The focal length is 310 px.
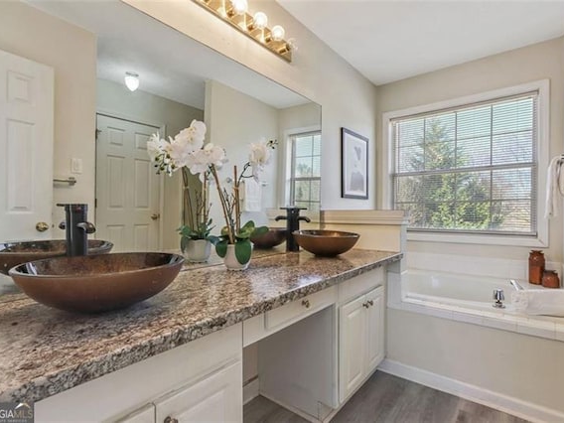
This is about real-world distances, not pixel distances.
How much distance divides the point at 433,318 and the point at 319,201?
1167 millimetres

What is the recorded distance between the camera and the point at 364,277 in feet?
6.14

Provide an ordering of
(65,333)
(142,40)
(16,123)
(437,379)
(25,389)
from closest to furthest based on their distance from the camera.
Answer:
(25,389) < (65,333) < (16,123) < (142,40) < (437,379)

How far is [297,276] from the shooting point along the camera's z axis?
1380mm

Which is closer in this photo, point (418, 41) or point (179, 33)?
point (179, 33)

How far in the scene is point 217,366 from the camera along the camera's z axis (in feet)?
3.01

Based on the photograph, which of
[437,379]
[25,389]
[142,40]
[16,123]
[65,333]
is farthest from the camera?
[437,379]

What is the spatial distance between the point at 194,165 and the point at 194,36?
72cm

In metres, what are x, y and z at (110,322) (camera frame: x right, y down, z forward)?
(-0.42, 0.27, 0.78)

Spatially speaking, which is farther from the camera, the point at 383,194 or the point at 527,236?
the point at 383,194

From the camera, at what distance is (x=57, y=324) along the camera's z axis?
77 centimetres

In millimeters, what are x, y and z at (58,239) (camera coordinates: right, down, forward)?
(-758, 96, 1082)

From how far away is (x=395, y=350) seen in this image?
2175 millimetres

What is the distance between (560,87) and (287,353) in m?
3.01

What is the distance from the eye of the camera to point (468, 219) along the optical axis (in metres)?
3.00

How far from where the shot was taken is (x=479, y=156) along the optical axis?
297cm

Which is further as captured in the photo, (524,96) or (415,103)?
(415,103)

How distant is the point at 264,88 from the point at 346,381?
180cm

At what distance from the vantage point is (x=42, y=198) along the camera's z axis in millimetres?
1045

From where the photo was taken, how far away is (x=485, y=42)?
2.60 m

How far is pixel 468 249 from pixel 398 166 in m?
1.12

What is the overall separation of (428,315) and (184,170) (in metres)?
1.78

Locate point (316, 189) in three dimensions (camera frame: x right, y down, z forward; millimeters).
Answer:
(277, -179, 2499)
